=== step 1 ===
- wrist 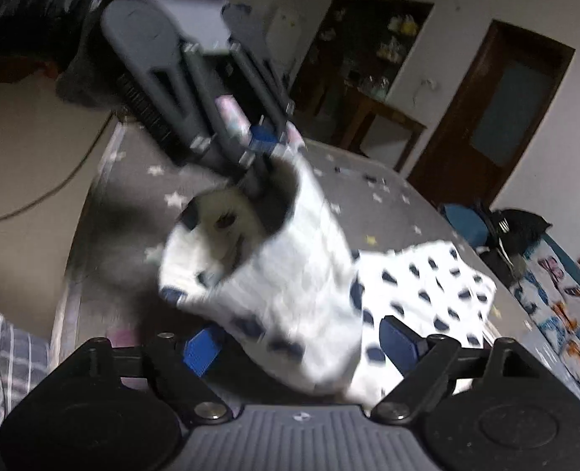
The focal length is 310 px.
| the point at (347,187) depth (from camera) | 0.6 metres |
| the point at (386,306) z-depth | 0.3 metres |
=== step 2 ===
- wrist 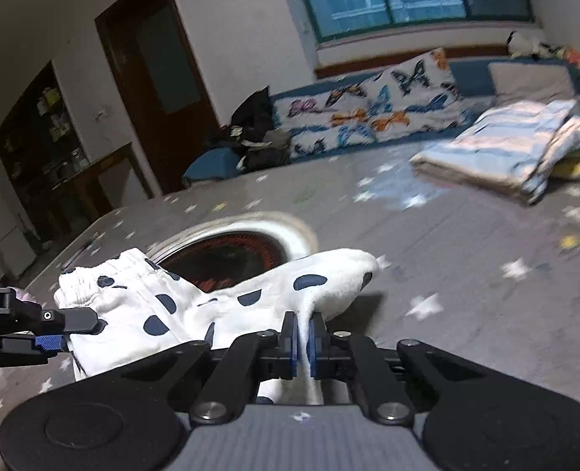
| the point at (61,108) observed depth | 2.5 metres |
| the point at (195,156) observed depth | 2.6 metres |
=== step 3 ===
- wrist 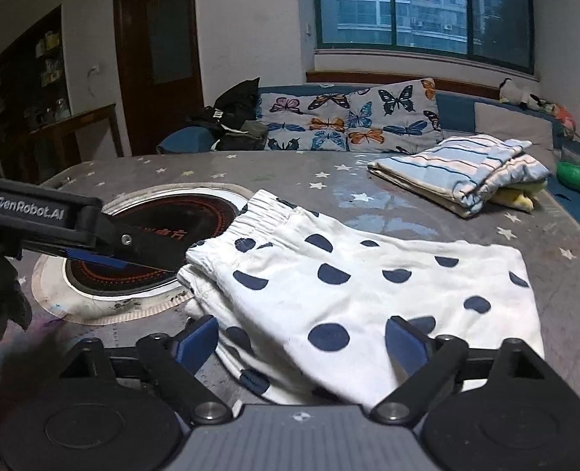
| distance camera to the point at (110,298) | 0.3 metres |
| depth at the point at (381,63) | 2.2 metres |
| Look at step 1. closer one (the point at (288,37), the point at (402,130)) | the point at (402,130) |
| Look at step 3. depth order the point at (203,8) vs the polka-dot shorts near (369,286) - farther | the point at (203,8) |
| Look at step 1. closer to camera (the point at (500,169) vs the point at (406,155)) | the point at (500,169) |
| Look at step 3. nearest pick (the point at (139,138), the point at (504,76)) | the point at (504,76) |
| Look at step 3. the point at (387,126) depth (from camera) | 1.7 metres |
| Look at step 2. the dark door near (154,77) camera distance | 2.4 metres |
